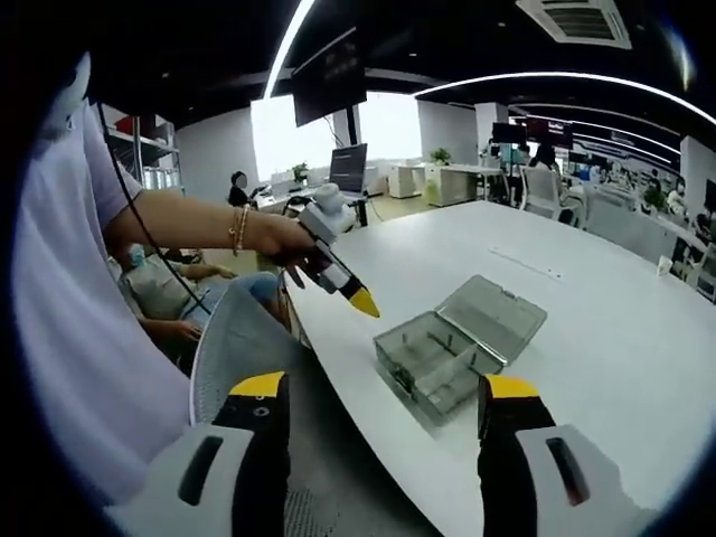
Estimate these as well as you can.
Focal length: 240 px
What's nearer the camera in this picture, the spot at pixel 518,99 or the spot at pixel 359,314?
The spot at pixel 359,314
Which is at a greater distance from the camera, the spot at pixel 508,324 or the spot at pixel 503,181?
The spot at pixel 503,181
Distance from camera to the spot at pixel 561,288: does it exceed 90 cm?
No
Could you check if the spot at pixel 421,427 is closer to the camera than 20 cm?
No
Quick one: depth of the spot at pixel 573,212?
167.2 cm
